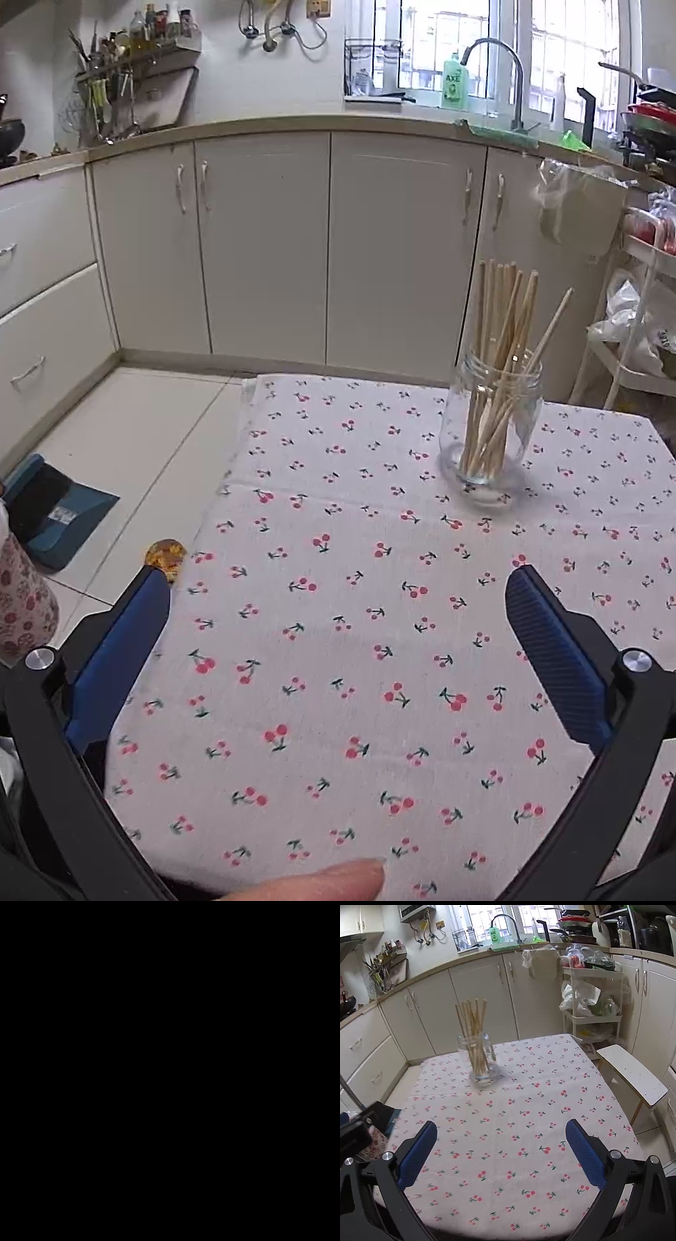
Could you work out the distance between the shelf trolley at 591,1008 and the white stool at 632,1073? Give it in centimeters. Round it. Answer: 45 centimeters
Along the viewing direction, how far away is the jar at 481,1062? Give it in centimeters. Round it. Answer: 38 centimeters
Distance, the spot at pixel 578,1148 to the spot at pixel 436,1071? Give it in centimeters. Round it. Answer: 48 centimeters
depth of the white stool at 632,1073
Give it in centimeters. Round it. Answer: 54 centimeters
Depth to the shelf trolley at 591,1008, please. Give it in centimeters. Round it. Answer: 79 centimeters
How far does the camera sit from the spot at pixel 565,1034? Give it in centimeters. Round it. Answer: 50 centimeters
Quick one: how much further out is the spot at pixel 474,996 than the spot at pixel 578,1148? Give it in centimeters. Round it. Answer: 93 centimeters
